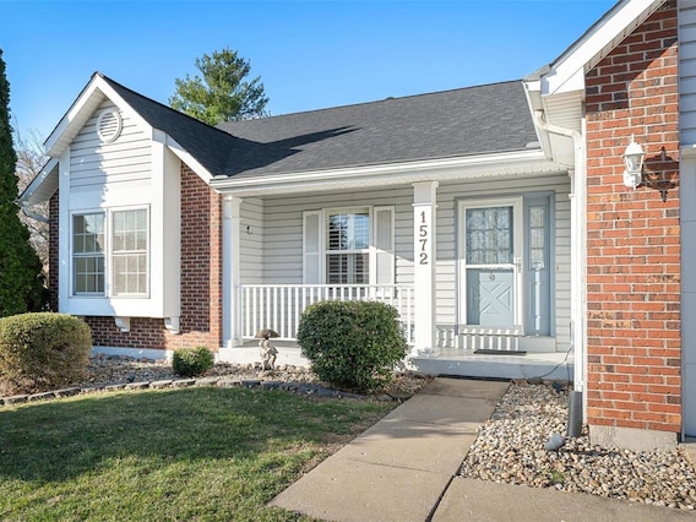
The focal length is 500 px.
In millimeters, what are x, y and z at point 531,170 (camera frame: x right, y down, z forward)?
(2506, -1235, 6973)

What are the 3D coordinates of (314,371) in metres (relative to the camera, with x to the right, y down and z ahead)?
(-0.42, 1.37, 6.24)

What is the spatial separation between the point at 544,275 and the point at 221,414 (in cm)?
526

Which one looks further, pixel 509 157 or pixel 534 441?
pixel 509 157

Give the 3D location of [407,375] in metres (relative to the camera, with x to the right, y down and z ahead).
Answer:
(0.83, 1.61, 7.11)

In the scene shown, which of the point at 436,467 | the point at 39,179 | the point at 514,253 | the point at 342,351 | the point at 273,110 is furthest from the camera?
the point at 273,110

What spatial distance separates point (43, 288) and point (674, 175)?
33.6 ft

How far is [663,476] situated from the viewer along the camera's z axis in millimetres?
3567

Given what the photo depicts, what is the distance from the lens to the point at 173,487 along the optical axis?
3329 mm

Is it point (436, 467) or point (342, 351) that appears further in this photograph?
point (342, 351)

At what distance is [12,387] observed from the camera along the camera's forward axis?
6.29 m

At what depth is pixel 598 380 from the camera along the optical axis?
4.20 metres

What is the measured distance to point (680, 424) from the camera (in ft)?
13.1

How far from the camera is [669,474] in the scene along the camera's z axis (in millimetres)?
3582

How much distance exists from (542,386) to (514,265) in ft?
6.92

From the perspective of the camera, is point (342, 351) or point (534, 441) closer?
point (534, 441)

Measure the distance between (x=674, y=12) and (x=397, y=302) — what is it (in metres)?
5.07

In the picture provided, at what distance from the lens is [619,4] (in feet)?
13.3

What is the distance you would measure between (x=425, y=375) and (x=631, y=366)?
11.0 ft

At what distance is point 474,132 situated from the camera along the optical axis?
7.76 metres

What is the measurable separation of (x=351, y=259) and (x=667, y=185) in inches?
222

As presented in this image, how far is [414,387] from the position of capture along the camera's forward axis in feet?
21.2

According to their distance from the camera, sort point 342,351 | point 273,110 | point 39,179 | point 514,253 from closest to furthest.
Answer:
point 342,351 → point 514,253 → point 39,179 → point 273,110
